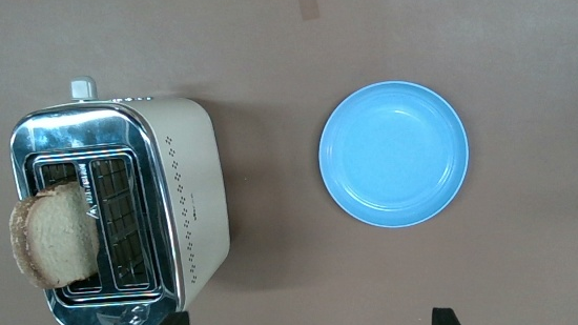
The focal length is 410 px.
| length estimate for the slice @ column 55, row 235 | 9.7 centimetres. |
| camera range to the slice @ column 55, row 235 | 39.2 centimetres. |
